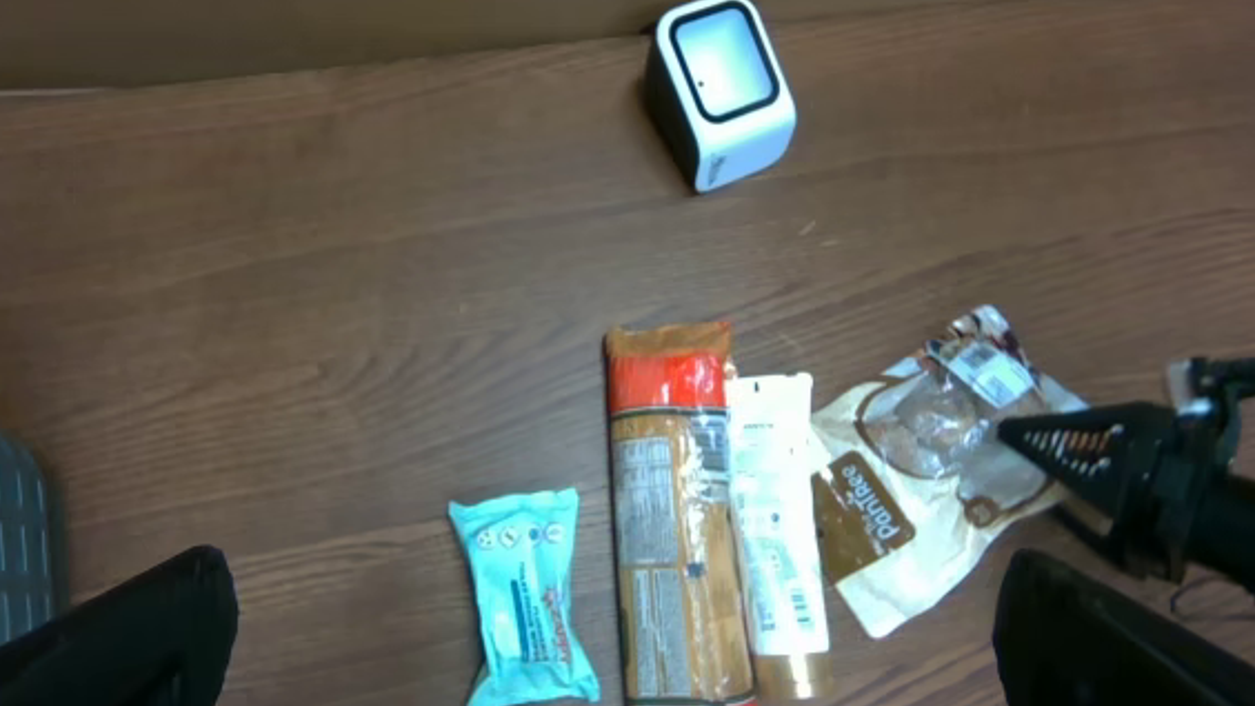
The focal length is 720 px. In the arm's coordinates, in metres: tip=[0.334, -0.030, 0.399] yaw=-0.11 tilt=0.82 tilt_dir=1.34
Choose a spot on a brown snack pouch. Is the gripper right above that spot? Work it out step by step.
Brown snack pouch: pixel (669, 362)
Where the gripper would land: (522, 599)
Error right in the image ≈ 0.094 m
Error up in the image ≈ 0.157 m
Image right, in the arm's axes = (cos(yaw), sin(yaw)) = (cos(-0.11), sin(-0.11)) = (0.994, -0.110)
Image up, in the arm's axes = (-sin(yaw), cos(yaw)) = (0.110, 0.994)
Move = error right · image right + error up · image up = 0.094 · (0.994, -0.110) + 0.157 · (0.110, 0.994) = (0.111, 0.146) m
New position = tip + move = (0.334, -0.030) + (0.111, 0.146) = (0.445, 0.116) m
Distance to move = √(0.111² + 0.146²) = 0.183 m
Lined up (within 0.02 m)? 0.183 ≥ 0.02, so no
